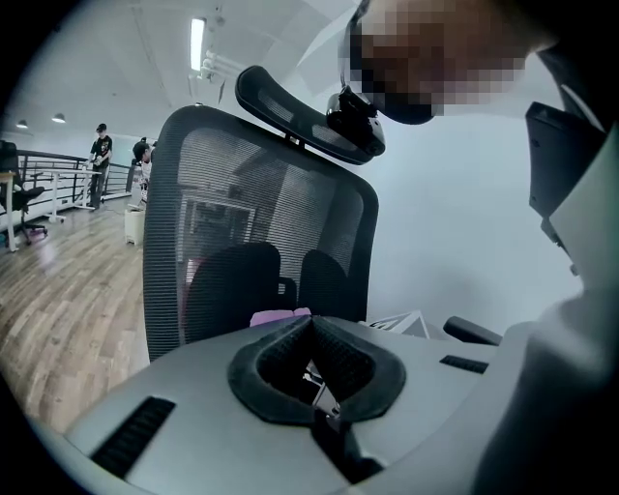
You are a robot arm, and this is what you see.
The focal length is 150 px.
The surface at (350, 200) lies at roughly 33.8 centimetres from the camera.
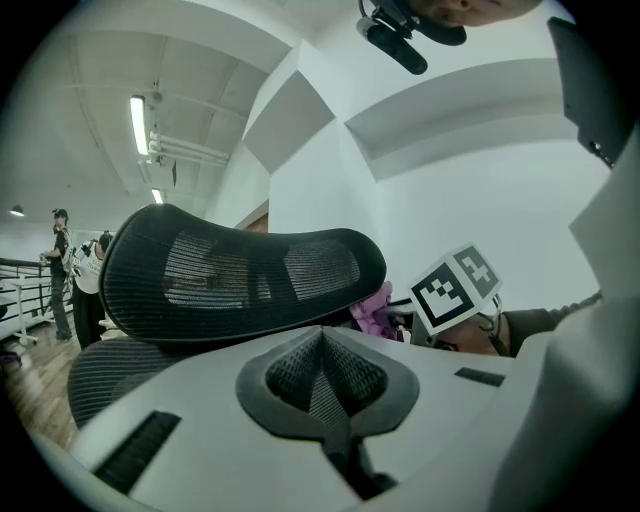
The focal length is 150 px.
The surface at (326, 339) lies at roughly 9.4 centimetres from the camera.
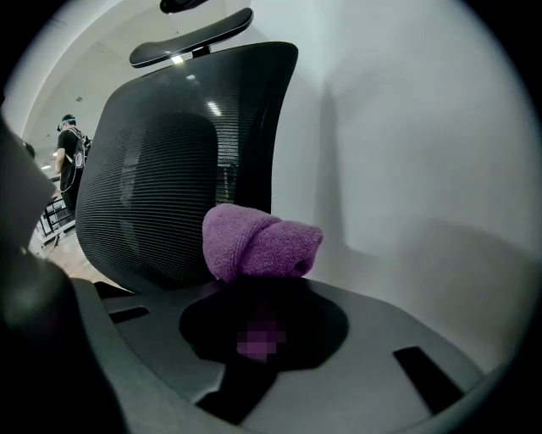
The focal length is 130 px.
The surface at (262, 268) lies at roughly 8.0 centimetres from the camera.
